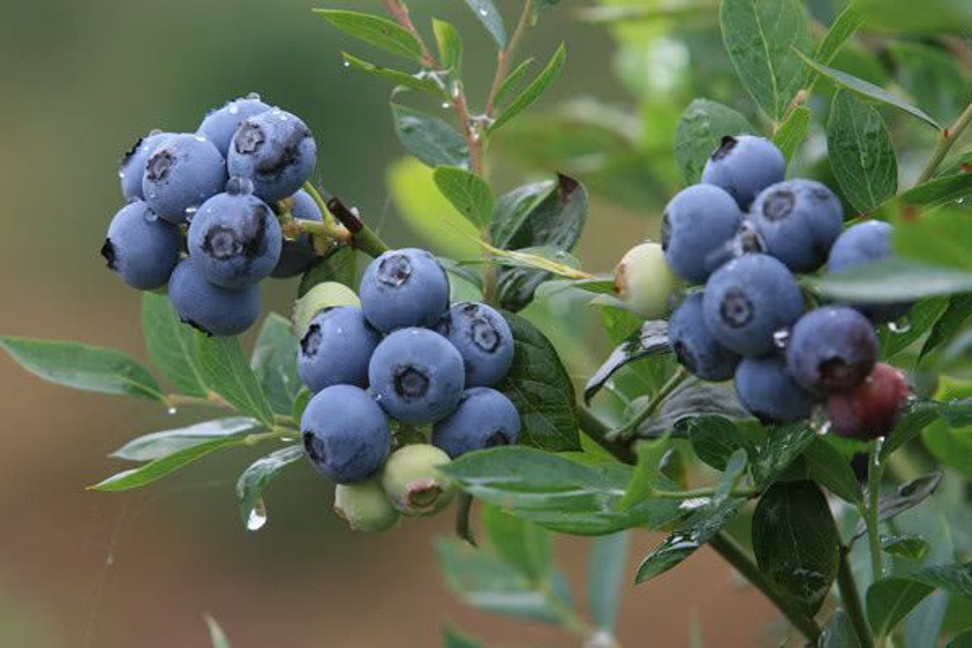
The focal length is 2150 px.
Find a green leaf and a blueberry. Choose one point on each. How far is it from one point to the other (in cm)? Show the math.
Green leaf: pixel (558, 491), depth ≈ 35.5 cm
Blueberry: pixel (750, 303), depth ≈ 32.8 cm
Offset in the image plane ≈ 4.2 cm
Depth offset = 35.5 - 32.8 = 2.7 cm
Distance = √(offset in the image plane² + depth offset²) = √(4.2² + 2.7²) = 5.0 cm
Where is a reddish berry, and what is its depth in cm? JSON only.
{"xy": [869, 405], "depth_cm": 32.8}
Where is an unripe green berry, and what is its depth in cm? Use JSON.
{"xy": [645, 281], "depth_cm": 36.2}
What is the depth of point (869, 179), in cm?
39.4
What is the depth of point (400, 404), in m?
0.372
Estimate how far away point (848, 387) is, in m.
0.326
